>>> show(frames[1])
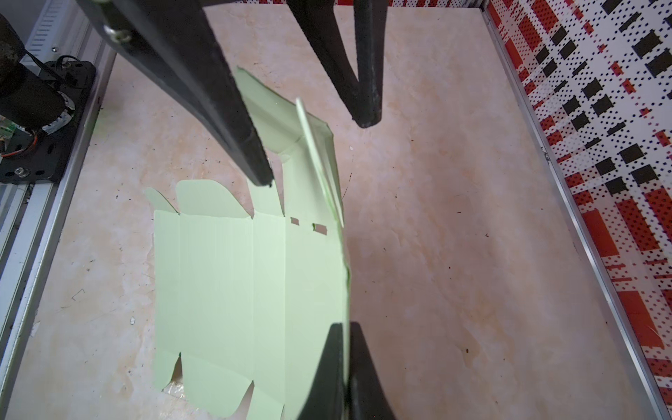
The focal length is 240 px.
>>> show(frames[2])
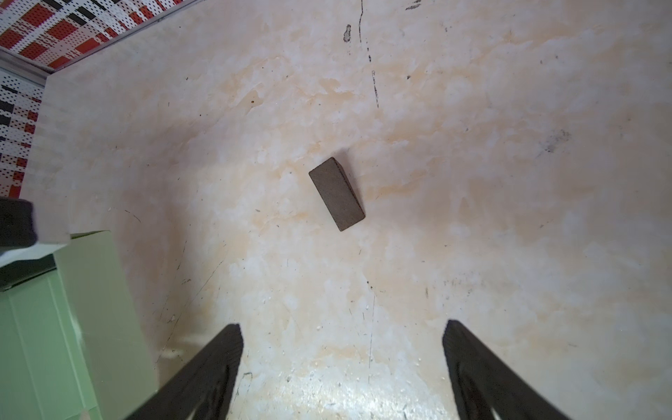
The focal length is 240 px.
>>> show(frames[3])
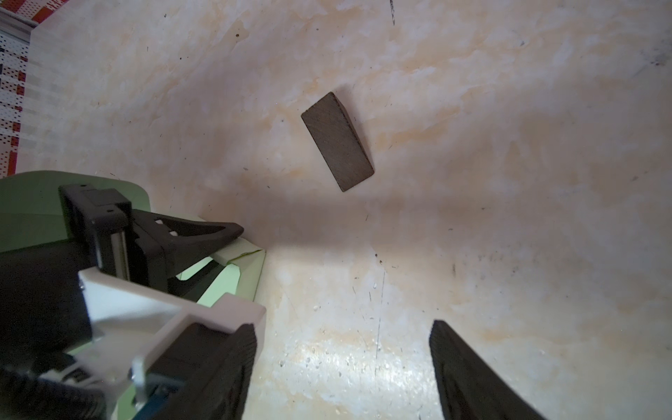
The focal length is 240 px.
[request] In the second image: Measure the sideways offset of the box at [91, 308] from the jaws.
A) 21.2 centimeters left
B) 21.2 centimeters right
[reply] A) 21.2 centimeters left
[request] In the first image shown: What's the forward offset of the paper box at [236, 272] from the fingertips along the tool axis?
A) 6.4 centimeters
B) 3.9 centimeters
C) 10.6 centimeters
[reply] C) 10.6 centimeters
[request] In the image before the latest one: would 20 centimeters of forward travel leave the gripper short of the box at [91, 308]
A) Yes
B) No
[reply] B) No
